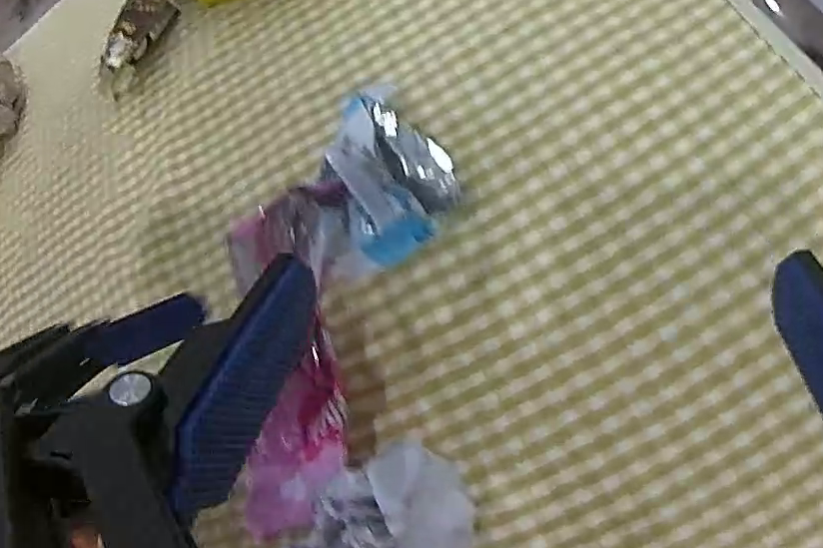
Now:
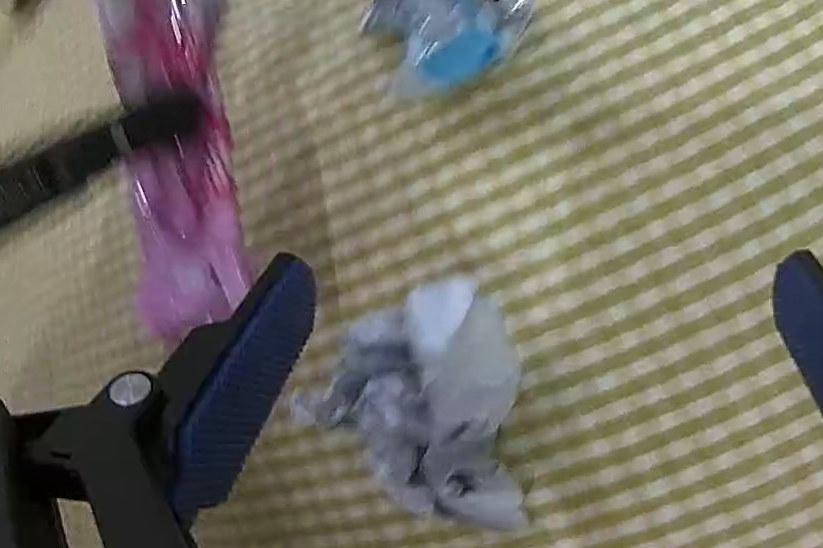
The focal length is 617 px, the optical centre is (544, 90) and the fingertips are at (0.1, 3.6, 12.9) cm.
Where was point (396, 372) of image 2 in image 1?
[366, 521]
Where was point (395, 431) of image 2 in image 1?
out of view
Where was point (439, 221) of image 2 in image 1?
[394, 379]
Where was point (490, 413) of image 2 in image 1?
out of view
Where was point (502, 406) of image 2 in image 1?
[462, 541]
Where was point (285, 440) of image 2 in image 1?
out of view
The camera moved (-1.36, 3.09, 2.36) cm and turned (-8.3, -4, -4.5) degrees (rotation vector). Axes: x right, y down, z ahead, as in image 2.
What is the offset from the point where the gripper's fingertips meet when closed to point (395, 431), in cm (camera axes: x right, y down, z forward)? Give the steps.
In image 1: out of view, so can't triangulate
Depth ≈ 14.2 cm
Right of the camera ≈ -4.0 cm
Down from the camera ≈ 9.1 cm
Offset = (right, down, depth) − fingertips = (-4.0, 9.1, 14.2) − (0.1, 3.6, 12.9) = (-4.1, 5.5, 1.3) cm
Between the fingers? no
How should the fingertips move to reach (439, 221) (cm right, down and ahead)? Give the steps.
In image 1: (394, 379)
Lens distortion: too large to triangulate
Depth ≈ 21.8 cm
Right of the camera = (x − centre x) × depth ÷ focal length = (439 − 544) × 21.8 ÷ 617 = -3.7 cm
Down from the camera = (y − centre y) × depth ÷ focal length = (221 − 90) × 21.8 ÷ 617 = 4.6 cm
Offset = (right, down, depth) − fingertips = (-3.7, 4.6, 21.8) − (0.1, 3.6, 12.9) = (-3.8, 1.0, 8.9) cm
Between the fingers? no
